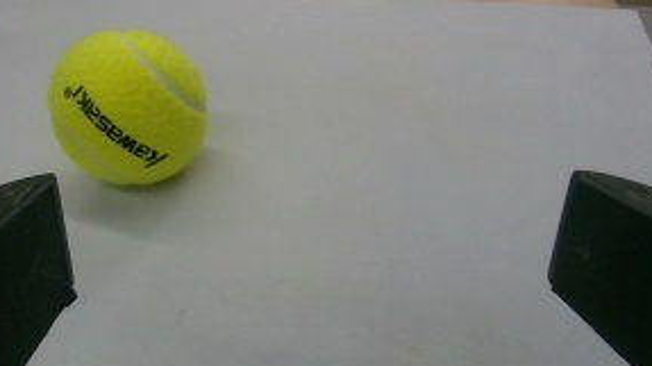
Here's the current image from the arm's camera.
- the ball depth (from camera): 18.5 centimeters
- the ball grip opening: 6.0 centimeters
